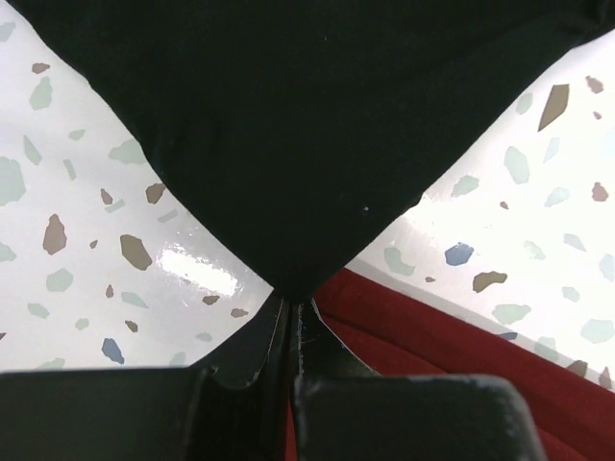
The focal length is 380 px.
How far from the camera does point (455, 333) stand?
0.196m

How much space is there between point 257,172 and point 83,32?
10.6cm

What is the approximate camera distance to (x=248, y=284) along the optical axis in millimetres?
198

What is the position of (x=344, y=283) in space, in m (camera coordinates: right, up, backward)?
(0.016, -0.026, -0.195)

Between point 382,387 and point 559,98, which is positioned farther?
point 559,98

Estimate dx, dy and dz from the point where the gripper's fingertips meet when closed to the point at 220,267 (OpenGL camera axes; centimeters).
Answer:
(-4.1, 0.7, -4.9)

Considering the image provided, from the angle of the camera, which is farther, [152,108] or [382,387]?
[152,108]

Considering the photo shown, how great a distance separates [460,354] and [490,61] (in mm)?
149

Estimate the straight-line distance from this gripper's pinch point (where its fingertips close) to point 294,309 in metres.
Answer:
0.034

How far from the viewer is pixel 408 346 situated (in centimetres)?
19.6

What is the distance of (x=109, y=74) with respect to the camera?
180 mm

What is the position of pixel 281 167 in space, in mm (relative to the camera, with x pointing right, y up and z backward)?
(-16, 33, -186)

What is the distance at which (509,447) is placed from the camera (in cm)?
3.0

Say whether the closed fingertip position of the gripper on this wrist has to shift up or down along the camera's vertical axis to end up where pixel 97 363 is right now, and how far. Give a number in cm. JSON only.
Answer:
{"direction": "down", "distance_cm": 4.6}

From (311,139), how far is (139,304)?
12.5 centimetres

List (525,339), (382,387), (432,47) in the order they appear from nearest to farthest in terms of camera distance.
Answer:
(382,387), (432,47), (525,339)

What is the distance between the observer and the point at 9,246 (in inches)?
7.62

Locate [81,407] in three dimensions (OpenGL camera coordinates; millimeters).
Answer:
(-20, -15, -31)

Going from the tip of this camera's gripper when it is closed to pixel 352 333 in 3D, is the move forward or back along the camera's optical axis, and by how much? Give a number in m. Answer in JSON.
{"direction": "forward", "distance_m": 0.048}

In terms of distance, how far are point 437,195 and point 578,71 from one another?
96mm

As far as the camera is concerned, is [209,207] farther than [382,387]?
Yes

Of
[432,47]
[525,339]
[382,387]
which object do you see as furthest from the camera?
[525,339]

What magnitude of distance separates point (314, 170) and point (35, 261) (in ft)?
0.506

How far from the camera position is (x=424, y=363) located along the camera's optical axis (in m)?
0.195

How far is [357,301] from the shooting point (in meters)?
0.195

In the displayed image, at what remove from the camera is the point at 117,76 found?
0.592 ft

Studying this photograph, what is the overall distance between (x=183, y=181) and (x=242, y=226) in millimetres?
37
